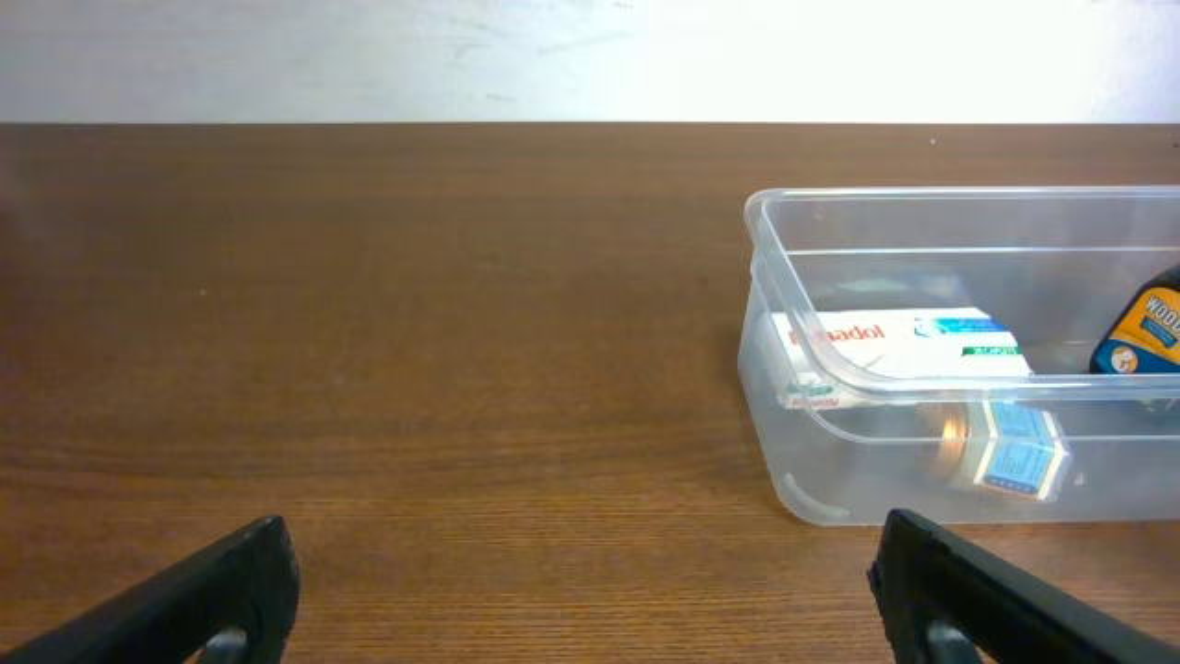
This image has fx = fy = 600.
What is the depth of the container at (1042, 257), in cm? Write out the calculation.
Real size ≈ 15.7 cm
Opposite edges: (959, 189), (959, 521)
Size in pixels = 521 - 189 = 332 px
Depth = focal length · real size / size in pixels = 600 · 15.7 / 332 = 28.4 cm
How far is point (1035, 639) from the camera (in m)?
0.06
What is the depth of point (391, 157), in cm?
52.1
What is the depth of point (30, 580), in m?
0.23
